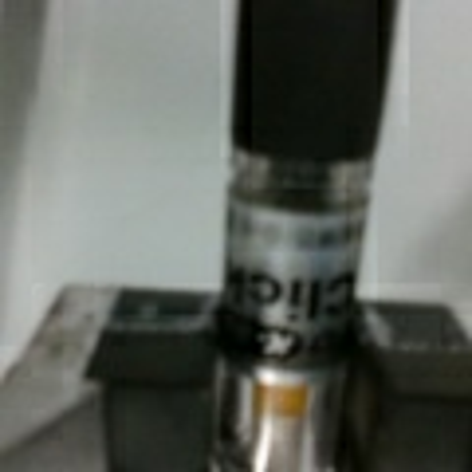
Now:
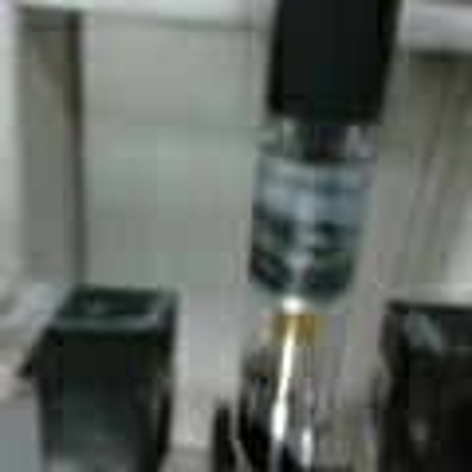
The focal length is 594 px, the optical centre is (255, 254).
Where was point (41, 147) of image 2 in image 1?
out of view
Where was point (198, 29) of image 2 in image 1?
out of view
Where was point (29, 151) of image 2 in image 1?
out of view
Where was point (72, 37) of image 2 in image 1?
out of view
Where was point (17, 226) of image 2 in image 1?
out of view
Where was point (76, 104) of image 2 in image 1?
out of view
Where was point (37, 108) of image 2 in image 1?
out of view
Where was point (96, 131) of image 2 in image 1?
out of view
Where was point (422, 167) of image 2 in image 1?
out of view
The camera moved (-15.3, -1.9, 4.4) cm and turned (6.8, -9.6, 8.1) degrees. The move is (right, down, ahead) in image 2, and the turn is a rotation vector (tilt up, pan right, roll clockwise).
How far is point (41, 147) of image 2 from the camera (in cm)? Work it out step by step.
In image 1: out of view, so can't triangulate
Estimated depth ≈ 7.9 cm
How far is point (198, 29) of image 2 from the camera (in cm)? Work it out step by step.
In image 1: out of view, so can't triangulate
Estimated depth ≈ 8.2 cm
